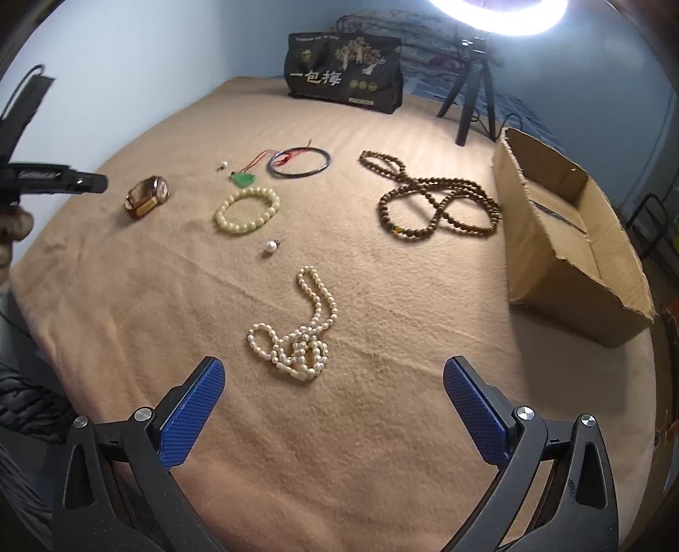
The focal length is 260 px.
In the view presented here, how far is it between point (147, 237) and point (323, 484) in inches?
10.00

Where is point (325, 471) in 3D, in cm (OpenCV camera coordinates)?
(-0.4, 10.1, 11.3)

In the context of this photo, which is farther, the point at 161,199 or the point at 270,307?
the point at 161,199

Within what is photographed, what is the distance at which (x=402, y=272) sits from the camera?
184 millimetres

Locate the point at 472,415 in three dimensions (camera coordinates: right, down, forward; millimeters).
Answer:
(50, 48, 76)

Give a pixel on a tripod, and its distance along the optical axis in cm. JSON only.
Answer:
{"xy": [471, 98], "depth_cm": 29.5}

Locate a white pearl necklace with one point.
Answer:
[297,340]

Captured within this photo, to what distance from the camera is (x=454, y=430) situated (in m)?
0.123

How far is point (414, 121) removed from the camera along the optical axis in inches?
14.56

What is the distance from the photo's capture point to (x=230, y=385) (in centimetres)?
13.9

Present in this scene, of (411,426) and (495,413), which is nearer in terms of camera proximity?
(495,413)

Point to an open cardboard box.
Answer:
(565,238)

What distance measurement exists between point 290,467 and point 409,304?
0.126m

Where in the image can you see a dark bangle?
[299, 175]

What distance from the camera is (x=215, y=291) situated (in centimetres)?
17.4

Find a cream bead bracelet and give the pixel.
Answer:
(247, 210)

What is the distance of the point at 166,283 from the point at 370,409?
0.576 ft

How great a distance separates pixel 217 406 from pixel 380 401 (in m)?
0.095

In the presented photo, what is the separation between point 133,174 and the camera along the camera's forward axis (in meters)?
0.279

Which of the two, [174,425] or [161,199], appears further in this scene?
[161,199]

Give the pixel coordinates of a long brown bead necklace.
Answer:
(429, 204)

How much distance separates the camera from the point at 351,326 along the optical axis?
16.1 cm

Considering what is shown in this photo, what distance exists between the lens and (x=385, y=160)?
276mm
